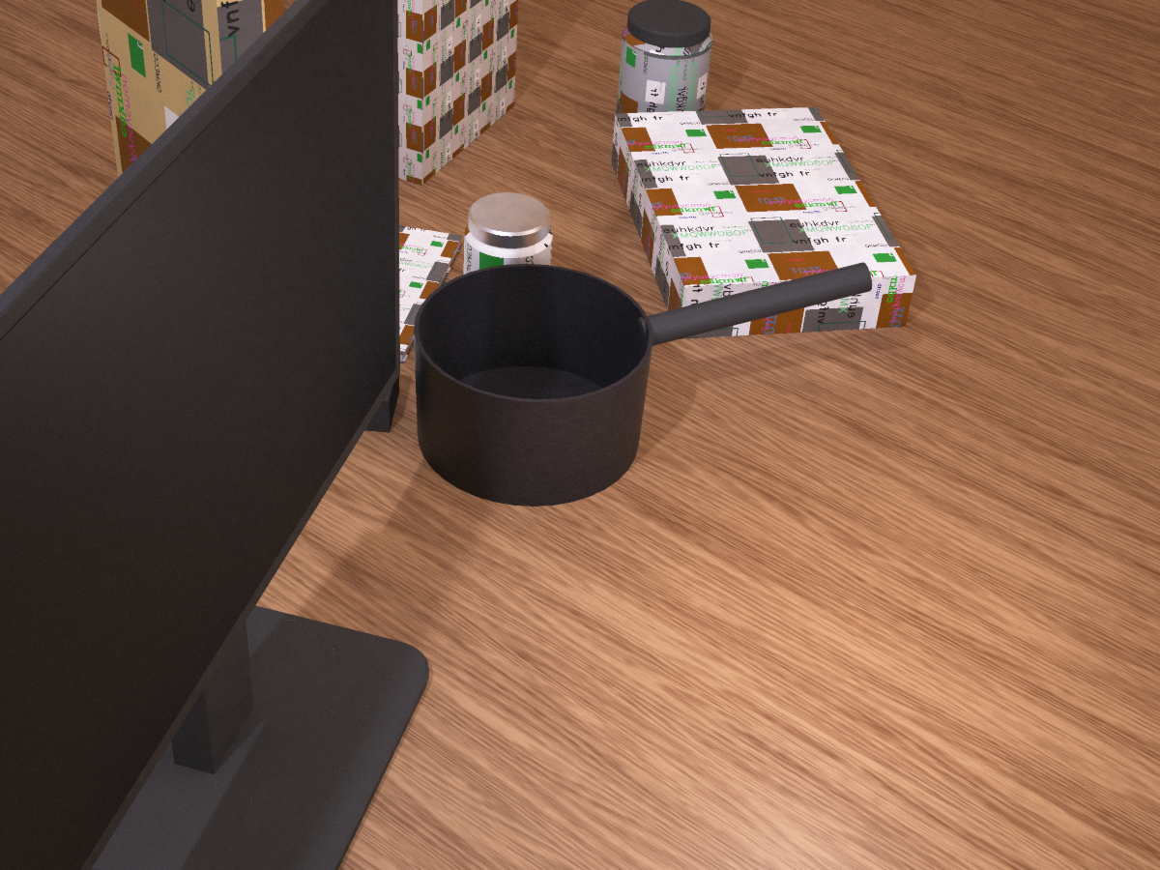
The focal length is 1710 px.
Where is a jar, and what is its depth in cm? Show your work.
Pixel: (664, 58)
Edges: (621, 54), (709, 61)
Size in pixels = sqrt((709 - 621)^2 + (61 - 54)^2) = 88 px
Actual size: about 8.3 cm
Distance = focal length * actual size / size in pixels = 1710 * 8.3 / 88 = 161.3 cm
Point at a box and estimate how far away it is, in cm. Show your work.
Pixel: (756, 214)
Edges: (635, 227), (879, 213)
Size in pixels = sqrt((879 - 635)^2 + (227 - 213)^2) = 244 px
Actual size: about 20.9 cm
Distance = focal length * actual size / size in pixels = 1710 * 20.9 / 244 = 146.5 cm
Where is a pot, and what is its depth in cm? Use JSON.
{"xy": [554, 357], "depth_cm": 132.2}
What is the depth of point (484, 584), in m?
1.141
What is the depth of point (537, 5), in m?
1.855
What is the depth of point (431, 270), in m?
1.417
